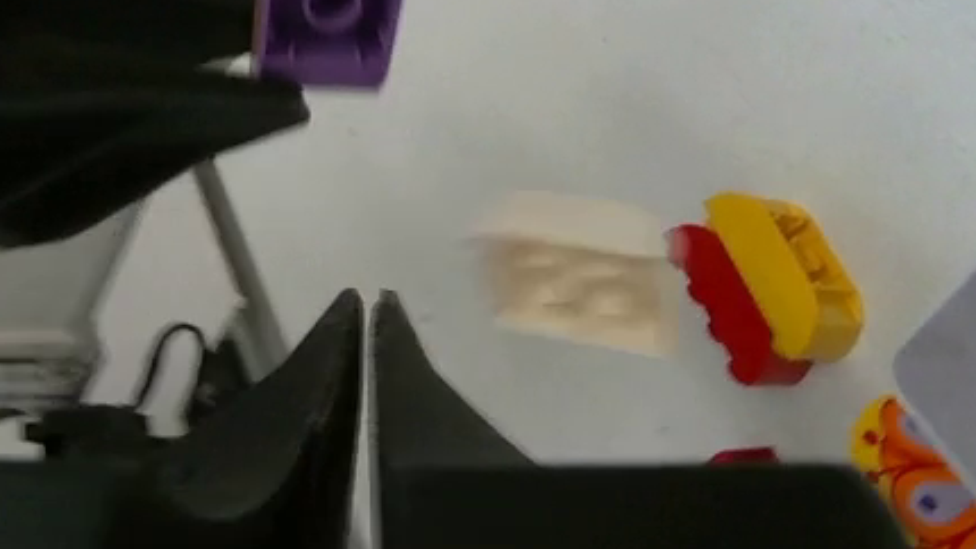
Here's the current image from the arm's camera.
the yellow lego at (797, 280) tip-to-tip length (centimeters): 6.1
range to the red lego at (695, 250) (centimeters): 31.9
